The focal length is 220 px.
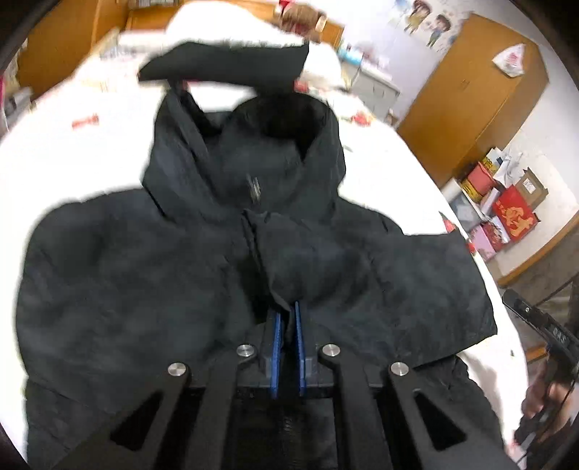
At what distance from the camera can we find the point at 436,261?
212 mm

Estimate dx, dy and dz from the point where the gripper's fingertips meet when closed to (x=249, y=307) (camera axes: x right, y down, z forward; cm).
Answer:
(-2.5, 0.7, 2.1)

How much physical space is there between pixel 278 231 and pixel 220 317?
7.1 cm

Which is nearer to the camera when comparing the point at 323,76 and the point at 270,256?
the point at 270,256

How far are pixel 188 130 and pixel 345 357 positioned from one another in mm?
281

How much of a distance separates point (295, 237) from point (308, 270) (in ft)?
0.081

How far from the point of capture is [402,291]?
18.2 cm

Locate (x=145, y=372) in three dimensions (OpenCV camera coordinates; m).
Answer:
(-0.089, 0.078, 0.103)

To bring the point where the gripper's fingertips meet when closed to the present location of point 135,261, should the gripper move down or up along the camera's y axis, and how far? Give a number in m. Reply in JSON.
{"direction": "up", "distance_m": 0.024}

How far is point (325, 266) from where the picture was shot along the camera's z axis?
0.151 m

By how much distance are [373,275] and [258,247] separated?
10.8 cm

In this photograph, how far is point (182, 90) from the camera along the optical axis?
0.236 meters

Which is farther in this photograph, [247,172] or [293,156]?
[293,156]

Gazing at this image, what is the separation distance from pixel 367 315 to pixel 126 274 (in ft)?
0.628

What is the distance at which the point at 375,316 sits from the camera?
16.5 cm

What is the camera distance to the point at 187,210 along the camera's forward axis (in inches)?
7.57

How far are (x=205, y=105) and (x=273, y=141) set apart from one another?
0.908ft

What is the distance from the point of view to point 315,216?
0.761 ft

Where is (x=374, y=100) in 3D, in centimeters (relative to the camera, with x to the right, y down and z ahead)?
(57.7, -95.9, 113.0)

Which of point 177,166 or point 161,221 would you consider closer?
point 161,221

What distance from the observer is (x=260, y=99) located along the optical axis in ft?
0.886

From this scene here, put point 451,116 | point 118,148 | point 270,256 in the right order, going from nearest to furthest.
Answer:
point 270,256
point 118,148
point 451,116

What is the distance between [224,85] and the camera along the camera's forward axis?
1.693 feet

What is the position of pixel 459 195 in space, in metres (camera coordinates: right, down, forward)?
(1.471, -0.450, 1.429)

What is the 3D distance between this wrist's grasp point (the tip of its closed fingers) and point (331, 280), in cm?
4.2

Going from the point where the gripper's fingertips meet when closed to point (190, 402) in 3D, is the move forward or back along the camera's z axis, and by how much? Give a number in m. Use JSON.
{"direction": "back", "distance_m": 0.076}

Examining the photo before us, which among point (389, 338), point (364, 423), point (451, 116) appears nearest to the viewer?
point (364, 423)
